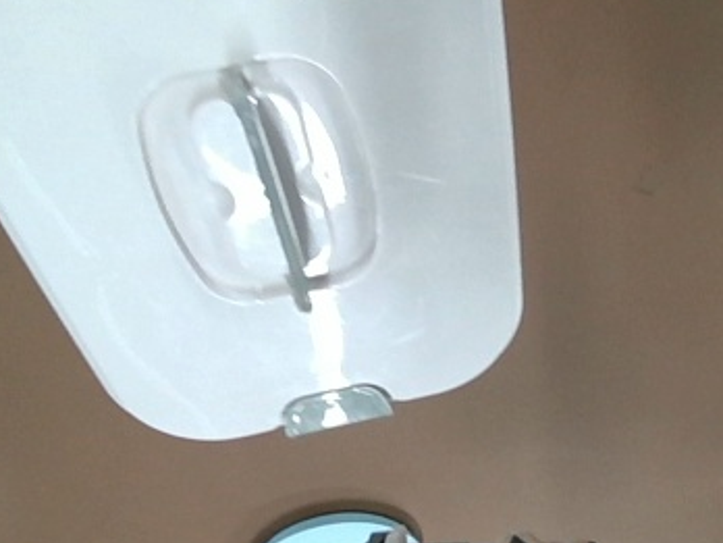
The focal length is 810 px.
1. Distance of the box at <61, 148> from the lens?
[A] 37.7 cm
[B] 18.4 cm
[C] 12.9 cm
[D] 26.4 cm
A
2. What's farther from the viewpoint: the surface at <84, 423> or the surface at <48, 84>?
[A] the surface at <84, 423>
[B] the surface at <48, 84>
A
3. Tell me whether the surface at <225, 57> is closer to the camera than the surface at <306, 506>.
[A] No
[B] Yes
B
